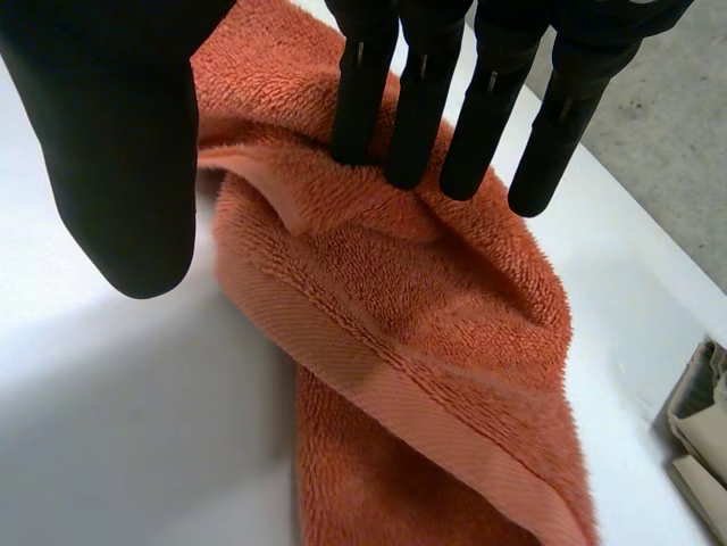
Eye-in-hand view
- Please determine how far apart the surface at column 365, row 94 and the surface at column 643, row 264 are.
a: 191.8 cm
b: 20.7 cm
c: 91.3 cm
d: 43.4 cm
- d
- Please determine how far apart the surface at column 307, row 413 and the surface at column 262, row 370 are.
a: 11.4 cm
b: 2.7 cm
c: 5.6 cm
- b
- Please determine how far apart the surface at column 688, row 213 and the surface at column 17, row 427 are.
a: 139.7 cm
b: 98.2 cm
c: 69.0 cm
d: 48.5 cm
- c
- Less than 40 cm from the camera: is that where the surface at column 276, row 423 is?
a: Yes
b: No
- a
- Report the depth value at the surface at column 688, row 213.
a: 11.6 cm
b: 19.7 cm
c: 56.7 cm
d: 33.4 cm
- c
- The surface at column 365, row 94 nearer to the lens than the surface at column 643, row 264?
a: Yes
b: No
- a
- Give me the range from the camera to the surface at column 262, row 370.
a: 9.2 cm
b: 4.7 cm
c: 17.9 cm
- c
